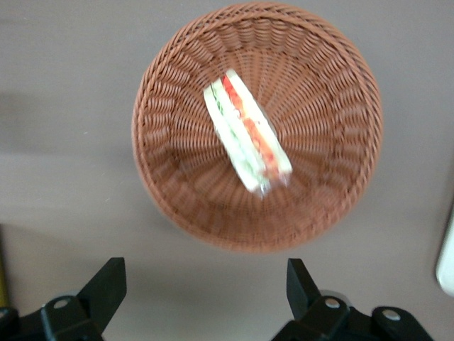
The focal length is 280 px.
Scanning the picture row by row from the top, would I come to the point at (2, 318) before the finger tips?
No

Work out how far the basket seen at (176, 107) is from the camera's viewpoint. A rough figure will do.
Approx. 357mm

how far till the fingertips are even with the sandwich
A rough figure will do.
Approx. 127mm

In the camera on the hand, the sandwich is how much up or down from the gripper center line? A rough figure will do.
Up 76mm

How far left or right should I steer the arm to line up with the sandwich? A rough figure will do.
Right 32mm

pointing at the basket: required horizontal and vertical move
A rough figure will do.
Left 54mm, up 105mm

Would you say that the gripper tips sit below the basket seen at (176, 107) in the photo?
Yes

